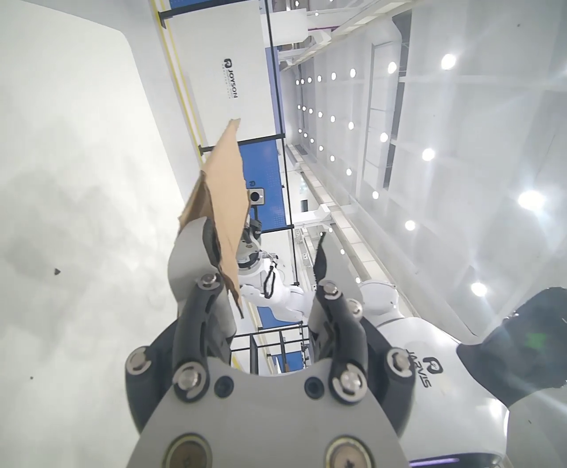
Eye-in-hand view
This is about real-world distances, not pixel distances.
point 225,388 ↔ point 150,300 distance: 42.0 cm
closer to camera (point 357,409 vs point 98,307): point 357,409
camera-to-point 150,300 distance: 40.9 cm
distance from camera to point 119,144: 37.5 cm
